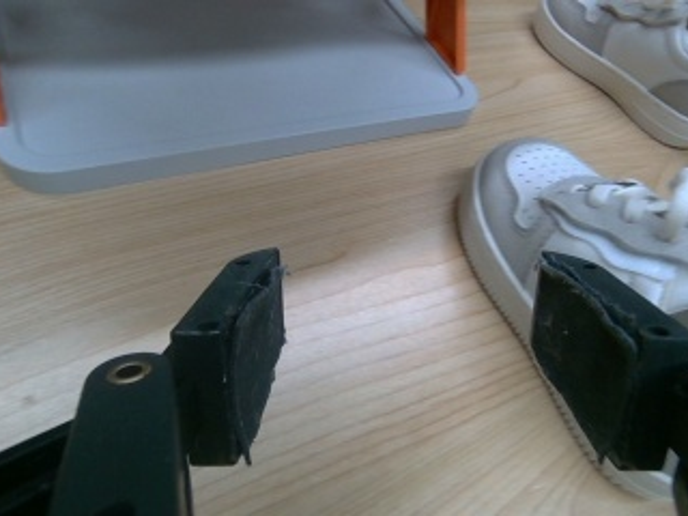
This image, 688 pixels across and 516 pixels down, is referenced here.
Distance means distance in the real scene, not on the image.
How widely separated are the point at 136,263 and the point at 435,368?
122mm

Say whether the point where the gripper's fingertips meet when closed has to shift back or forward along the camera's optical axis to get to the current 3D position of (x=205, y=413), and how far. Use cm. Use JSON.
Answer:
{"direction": "back", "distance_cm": 4.2}

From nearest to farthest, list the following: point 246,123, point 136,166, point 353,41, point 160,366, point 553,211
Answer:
point 160,366, point 553,211, point 136,166, point 246,123, point 353,41

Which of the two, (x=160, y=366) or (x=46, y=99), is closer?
(x=160, y=366)

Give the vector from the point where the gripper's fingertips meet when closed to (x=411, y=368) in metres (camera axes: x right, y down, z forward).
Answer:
(0.012, 0.035, 0.067)

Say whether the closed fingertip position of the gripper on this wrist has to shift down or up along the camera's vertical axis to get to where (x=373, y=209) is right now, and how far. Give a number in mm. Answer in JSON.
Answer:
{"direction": "up", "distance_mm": 31}

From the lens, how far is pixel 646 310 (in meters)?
0.07

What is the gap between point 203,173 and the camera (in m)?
0.21

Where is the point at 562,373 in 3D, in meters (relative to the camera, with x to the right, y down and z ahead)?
(0.040, 0.021, 0.084)

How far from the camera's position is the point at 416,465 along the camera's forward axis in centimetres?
16.0

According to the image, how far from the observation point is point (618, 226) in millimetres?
162

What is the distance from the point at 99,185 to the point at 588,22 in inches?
13.02

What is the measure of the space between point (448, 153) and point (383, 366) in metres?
0.13

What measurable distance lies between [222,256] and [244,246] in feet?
0.03

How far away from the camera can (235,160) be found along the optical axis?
0.717 ft

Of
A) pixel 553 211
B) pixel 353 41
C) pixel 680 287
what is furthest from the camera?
pixel 353 41

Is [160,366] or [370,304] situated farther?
[370,304]

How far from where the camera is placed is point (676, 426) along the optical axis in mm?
65

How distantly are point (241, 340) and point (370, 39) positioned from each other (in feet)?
0.85

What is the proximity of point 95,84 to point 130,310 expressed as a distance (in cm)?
11.5

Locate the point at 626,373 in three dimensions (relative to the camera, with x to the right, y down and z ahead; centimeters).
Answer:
(4.1, 1.7, 6.6)

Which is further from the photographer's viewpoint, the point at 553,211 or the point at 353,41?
the point at 353,41

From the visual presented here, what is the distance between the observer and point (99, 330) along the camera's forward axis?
16.5 centimetres

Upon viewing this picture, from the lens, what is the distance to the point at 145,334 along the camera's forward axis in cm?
16.7

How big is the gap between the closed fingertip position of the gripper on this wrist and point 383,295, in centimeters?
8.4

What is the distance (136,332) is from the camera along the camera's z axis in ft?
0.55

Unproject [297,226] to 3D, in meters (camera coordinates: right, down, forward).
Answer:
(-0.020, -0.014, 0.207)
